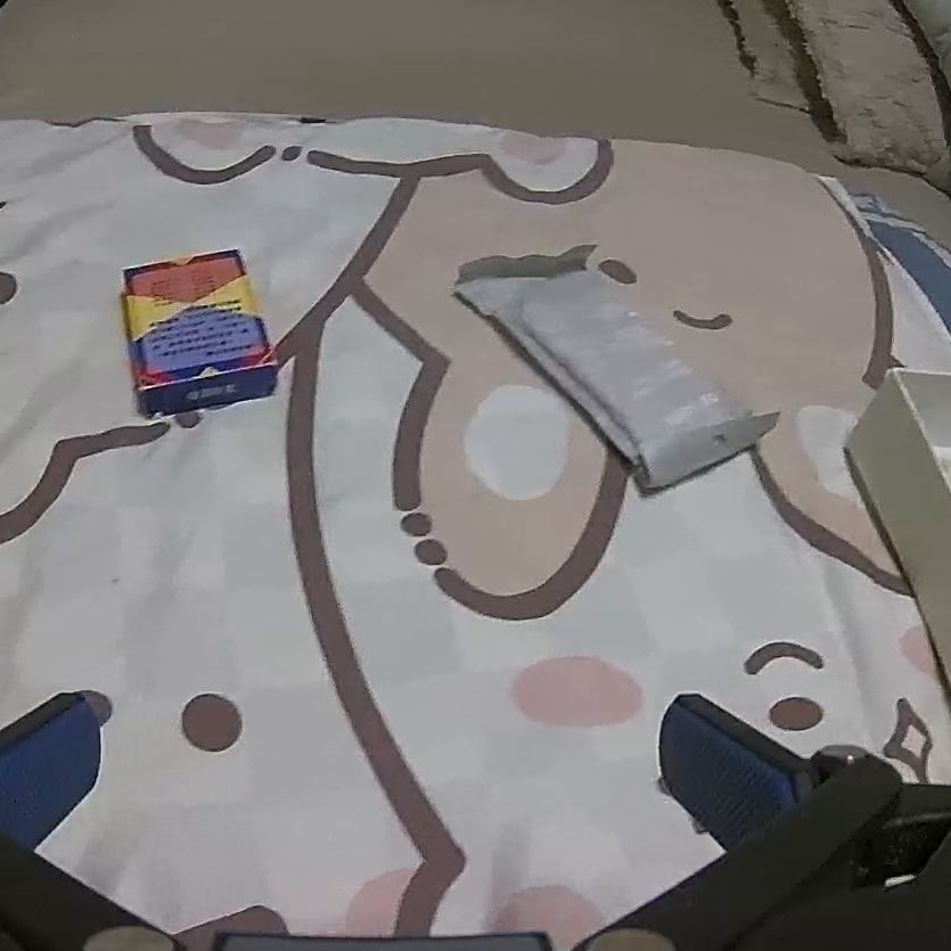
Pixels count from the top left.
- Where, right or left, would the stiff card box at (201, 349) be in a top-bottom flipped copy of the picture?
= left
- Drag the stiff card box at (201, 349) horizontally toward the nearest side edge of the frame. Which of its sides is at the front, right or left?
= left
